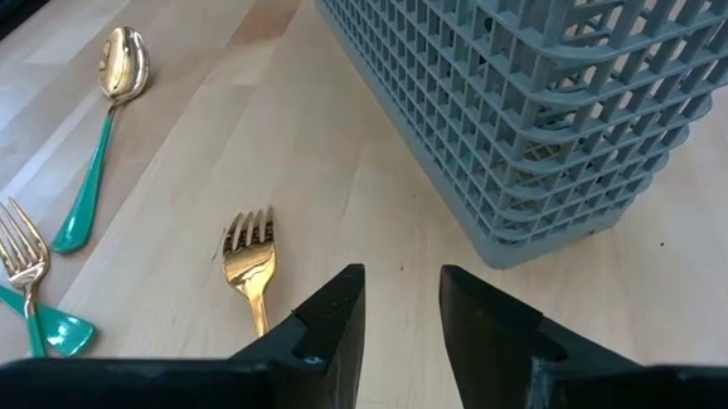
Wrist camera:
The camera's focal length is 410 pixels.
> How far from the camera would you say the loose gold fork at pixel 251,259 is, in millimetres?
The camera is 199 mm from the loose gold fork at pixel 251,259.
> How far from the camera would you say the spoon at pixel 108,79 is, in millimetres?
The camera is 314 mm from the spoon at pixel 108,79.
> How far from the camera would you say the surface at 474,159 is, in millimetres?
The camera is 178 mm from the surface at 474,159.
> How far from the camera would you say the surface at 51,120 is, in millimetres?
The camera is 310 mm from the surface at 51,120.
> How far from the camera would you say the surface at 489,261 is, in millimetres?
The camera is 203 mm from the surface at 489,261.
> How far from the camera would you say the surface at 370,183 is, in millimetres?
The camera is 248 mm from the surface at 370,183.
